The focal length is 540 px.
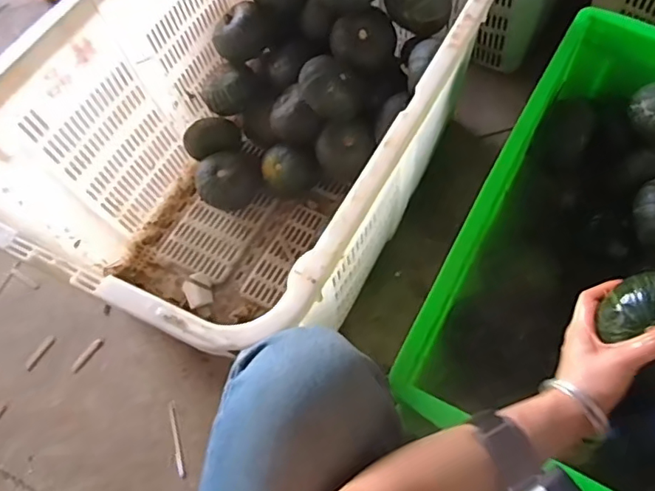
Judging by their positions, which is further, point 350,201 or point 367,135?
point 367,135

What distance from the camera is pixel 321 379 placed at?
39.9 cm

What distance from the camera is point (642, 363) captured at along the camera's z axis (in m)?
0.400

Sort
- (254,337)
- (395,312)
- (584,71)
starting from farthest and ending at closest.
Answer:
(395,312) → (584,71) → (254,337)

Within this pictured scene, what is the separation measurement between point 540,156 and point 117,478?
0.739 meters

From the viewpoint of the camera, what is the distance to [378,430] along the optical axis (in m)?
0.425

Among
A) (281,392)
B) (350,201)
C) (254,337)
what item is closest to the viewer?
(281,392)

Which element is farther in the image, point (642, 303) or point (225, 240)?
point (225, 240)

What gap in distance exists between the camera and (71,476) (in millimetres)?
810

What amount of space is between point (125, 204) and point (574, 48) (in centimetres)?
73.1

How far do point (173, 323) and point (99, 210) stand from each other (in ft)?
1.430

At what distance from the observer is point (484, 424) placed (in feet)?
1.352

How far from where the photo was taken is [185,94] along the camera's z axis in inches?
36.97

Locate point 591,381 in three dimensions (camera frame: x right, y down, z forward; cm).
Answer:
(21.6, 11.0, 41.3)

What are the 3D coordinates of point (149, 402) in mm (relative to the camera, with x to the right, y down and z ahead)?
(-252, 229, 830)

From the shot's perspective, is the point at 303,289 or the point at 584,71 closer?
the point at 303,289

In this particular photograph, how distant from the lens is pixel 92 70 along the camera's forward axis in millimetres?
766

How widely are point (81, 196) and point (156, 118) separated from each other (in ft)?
0.568

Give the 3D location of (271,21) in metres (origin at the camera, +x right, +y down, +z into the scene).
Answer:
(-0.085, -0.363, 0.883)

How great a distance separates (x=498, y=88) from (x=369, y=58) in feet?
1.083

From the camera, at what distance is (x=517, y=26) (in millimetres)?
916

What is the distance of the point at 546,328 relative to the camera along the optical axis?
627mm

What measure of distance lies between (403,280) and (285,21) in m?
0.465
